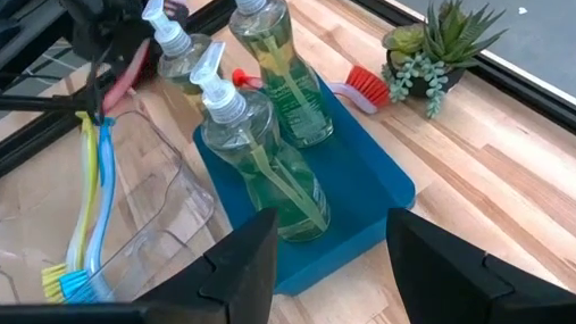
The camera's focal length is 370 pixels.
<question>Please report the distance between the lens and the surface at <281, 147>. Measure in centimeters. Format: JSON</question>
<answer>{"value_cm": 32.3}</answer>
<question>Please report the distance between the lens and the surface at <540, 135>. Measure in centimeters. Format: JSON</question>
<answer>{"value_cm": 40.3}</answer>
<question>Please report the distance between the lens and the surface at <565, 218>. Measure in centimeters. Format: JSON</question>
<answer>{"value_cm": 35.1}</answer>
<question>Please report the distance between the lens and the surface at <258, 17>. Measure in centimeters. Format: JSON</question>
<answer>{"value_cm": 35.0}</answer>
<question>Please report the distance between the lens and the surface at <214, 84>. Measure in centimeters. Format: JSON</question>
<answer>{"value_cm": 25.9}</answer>
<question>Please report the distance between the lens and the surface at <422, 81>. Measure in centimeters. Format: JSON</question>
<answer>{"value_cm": 43.3}</answer>
